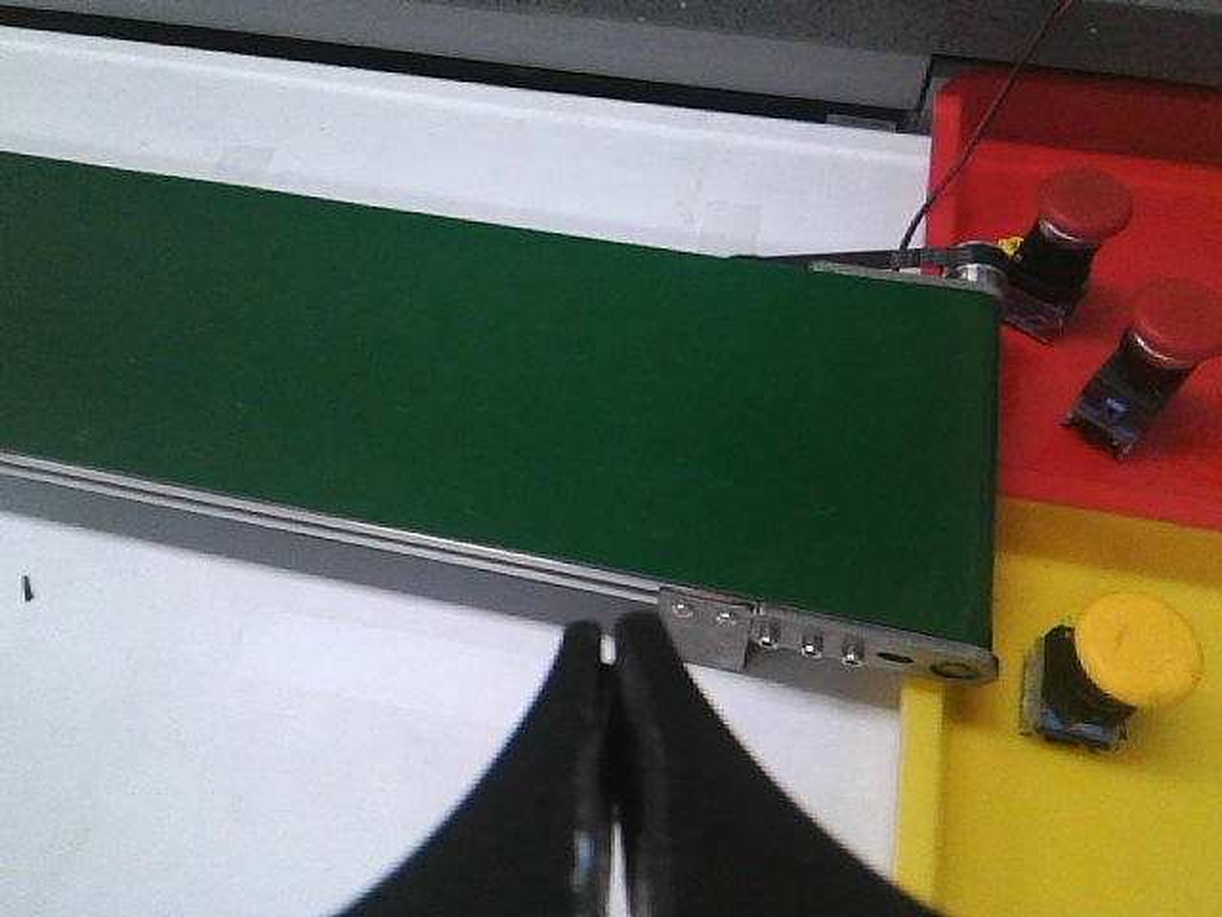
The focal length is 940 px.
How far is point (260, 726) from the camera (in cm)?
37.5
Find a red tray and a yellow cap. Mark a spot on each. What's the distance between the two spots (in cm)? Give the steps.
Red tray: at (1148, 132), depth: about 48.8 cm
Yellow cap: at (1138, 650), depth: about 29.7 cm
Gap in the image plane: about 25.0 cm
Depth gap = 48.8 - 29.7 = 19.1 cm
Straight-line distance = sqrt(gap in the image plane^2 + depth gap^2) = sqrt(25.0^2 + 19.1^2) = 31.5 cm
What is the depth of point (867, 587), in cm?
31.9
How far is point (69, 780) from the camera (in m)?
0.368
